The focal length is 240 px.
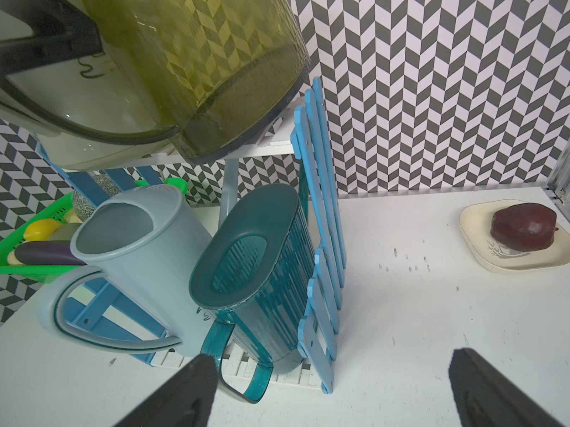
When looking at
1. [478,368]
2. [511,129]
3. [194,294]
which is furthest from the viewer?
[511,129]

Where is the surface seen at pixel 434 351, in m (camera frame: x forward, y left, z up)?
(0.305, -0.205, -0.177)

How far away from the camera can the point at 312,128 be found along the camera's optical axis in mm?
236

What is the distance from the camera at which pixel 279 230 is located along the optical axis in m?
0.250

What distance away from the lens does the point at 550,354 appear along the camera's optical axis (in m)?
0.269

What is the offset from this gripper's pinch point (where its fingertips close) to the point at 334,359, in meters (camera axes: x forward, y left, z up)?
(0.228, -0.059, -0.135)

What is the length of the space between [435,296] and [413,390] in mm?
137

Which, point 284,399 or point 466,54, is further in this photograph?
point 466,54

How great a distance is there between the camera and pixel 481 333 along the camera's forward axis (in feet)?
1.000

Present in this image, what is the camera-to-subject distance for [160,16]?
161 millimetres

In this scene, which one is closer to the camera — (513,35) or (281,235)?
(281,235)

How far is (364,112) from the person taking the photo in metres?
0.472

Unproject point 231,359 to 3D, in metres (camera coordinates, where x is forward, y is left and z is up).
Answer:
(0.363, 0.078, -0.205)

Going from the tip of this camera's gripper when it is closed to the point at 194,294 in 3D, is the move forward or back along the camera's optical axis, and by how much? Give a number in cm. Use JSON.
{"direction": "forward", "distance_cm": 12.5}

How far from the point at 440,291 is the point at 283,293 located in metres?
0.282

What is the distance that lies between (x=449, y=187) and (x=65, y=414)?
78.7 cm

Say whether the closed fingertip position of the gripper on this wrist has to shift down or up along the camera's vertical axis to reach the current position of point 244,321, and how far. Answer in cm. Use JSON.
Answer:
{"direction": "down", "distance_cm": 3.9}

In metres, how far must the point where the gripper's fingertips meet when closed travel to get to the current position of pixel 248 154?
0.163

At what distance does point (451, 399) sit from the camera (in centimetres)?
26.6

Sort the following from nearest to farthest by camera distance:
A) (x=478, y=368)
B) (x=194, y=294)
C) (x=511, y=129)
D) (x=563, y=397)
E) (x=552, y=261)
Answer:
(x=478, y=368)
(x=194, y=294)
(x=563, y=397)
(x=552, y=261)
(x=511, y=129)

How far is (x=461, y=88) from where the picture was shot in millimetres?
405

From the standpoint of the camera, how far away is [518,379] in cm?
26.1

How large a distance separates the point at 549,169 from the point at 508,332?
374mm

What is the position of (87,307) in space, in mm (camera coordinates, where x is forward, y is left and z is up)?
(297, 225, -102)

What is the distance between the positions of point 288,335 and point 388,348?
0.165 metres

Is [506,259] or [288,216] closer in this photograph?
[288,216]

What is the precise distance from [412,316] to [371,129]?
0.343 m
